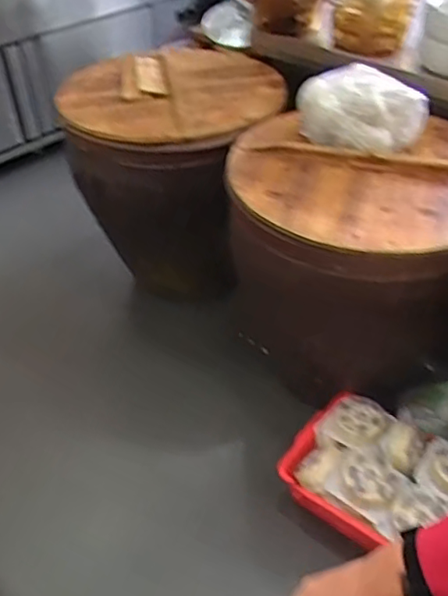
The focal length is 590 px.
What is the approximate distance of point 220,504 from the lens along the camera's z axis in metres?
1.649

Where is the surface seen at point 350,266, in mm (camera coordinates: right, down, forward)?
(277, -69, 1299)

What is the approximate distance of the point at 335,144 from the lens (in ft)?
5.087

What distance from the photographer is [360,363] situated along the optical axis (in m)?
1.655

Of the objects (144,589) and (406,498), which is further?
(144,589)

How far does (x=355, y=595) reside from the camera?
499mm

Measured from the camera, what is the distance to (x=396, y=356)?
5.404 feet

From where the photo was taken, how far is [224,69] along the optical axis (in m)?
2.075

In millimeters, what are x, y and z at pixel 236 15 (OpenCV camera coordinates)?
(45, -1040, 2232)

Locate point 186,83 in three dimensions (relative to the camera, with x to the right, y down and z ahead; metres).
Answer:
(-0.128, -0.726, 2.048)

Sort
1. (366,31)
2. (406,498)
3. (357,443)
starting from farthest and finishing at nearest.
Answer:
1. (366,31)
2. (357,443)
3. (406,498)

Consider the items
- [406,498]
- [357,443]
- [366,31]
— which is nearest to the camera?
[406,498]

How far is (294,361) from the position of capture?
5.395 feet

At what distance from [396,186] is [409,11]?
90.8cm

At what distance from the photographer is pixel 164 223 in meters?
1.993

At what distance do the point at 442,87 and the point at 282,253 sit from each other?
0.901 m

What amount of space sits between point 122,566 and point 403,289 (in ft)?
3.497

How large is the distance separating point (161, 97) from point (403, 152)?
0.734 m

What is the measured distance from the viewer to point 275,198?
1.428m

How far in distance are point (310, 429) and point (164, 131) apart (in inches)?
36.50

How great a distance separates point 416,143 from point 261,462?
963mm

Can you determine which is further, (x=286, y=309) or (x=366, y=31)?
(x=366, y=31)

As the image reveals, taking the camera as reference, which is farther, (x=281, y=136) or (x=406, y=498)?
(x=281, y=136)
